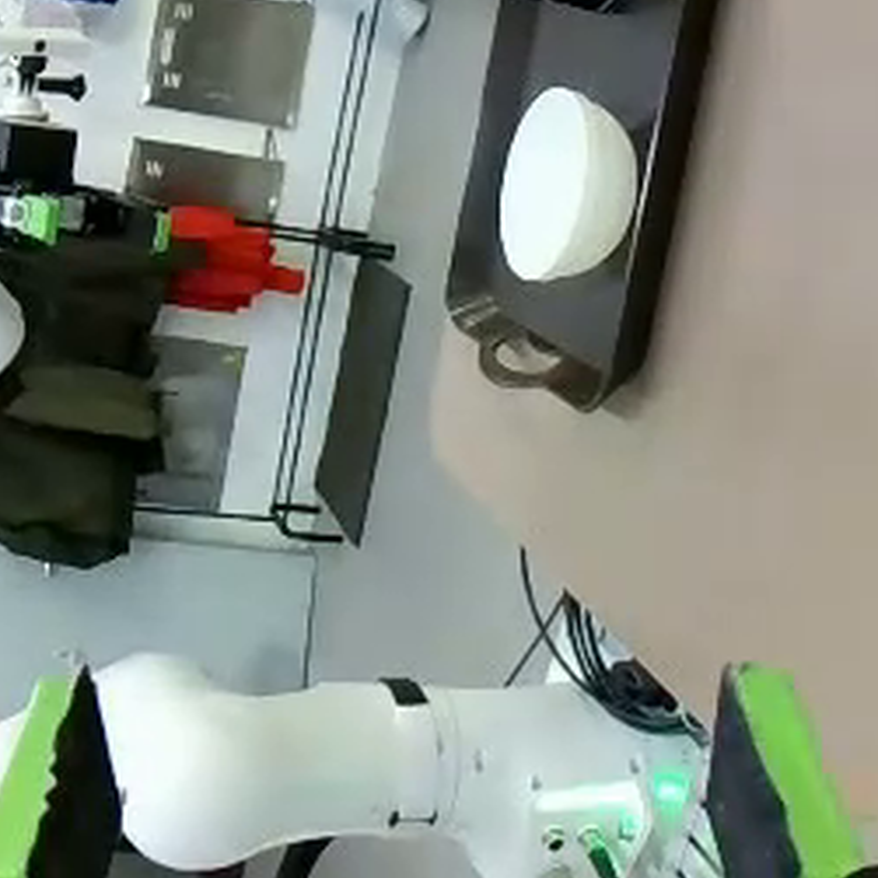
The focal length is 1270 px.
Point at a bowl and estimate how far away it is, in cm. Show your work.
Position in the image: (571, 166)
Edge pixels: (570, 92), (570, 274)
Size in pixels = 274 - 92 = 182 px
Actual size: about 10.1 cm
Distance = focal length * actual size / size in pixels = 1270 * 10.1 / 182 = 70.5 cm
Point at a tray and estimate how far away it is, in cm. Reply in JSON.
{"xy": [571, 334], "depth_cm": 78.5}
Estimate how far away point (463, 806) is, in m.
0.848
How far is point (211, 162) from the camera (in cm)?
415.5
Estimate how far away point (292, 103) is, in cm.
413.4
